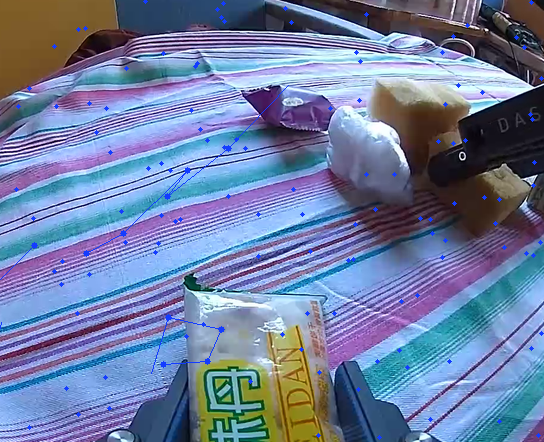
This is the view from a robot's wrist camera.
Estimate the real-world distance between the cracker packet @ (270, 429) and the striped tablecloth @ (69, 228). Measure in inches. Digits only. 5.8
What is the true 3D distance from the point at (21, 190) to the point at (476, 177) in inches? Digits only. 10.8
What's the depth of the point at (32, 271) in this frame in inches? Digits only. 5.8
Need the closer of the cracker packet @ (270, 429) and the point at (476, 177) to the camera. cracker packet @ (270, 429)
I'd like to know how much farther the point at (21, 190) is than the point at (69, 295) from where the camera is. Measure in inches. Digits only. 2.2
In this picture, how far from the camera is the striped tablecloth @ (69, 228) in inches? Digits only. 6.7
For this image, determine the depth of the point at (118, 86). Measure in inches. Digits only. 11.6
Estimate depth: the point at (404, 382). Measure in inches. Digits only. 4.7
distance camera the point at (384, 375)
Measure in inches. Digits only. 4.8
